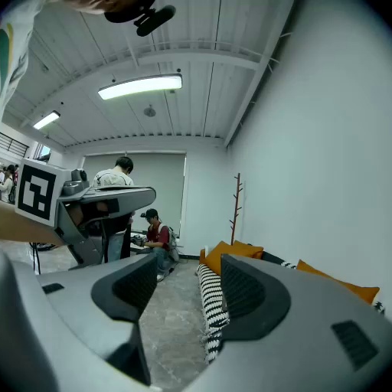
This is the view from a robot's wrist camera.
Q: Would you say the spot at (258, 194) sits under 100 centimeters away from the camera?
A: No
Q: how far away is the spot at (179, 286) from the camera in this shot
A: Around 139 centimeters
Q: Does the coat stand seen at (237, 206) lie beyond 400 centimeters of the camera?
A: No
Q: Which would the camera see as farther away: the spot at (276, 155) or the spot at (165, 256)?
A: The spot at (165, 256)
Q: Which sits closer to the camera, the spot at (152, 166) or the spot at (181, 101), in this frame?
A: The spot at (181, 101)
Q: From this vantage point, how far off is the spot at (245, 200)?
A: Around 185 centimeters
